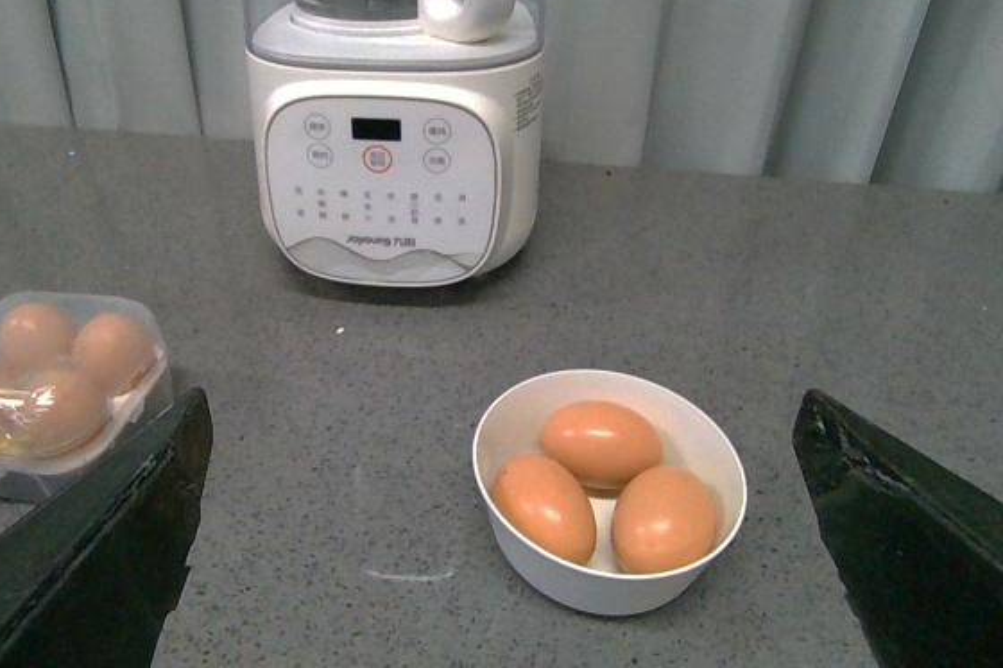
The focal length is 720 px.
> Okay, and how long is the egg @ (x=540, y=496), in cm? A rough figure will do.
Looks like 5 cm.
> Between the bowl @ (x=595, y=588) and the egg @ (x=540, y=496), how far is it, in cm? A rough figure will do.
~4 cm
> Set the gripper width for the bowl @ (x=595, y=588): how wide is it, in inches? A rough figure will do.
roughly 5 in
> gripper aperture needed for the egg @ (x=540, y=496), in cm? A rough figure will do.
Around 4 cm across.
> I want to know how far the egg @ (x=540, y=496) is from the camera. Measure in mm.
About 313 mm from the camera.
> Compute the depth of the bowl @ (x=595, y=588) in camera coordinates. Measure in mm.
Depth: 287 mm.
